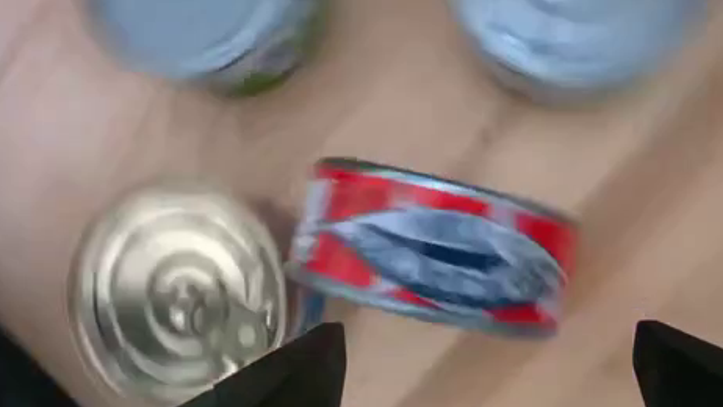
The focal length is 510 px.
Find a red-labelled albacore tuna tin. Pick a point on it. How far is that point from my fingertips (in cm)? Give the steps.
Where the fingertips would meet: pixel (483, 346), depth ≈ 11.0 cm
Red-labelled albacore tuna tin: pixel (420, 244), depth ≈ 12.4 cm
Forward = object depth - fingertip depth = 12.4 - 11.0 = 1.4 cm
Right of the fingertips ≈ -1.4 cm
Down from the fingertips ≈ -2.2 cm
Distance = √(forward² + right² + down²) = √(1.4² + (-1.4)² + (-2.2)²) = 3.0 cm
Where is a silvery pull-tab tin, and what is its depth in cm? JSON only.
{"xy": [179, 310], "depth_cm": 18.4}
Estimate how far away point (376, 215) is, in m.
0.125
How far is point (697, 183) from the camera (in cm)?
19.4
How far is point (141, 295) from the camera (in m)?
0.186
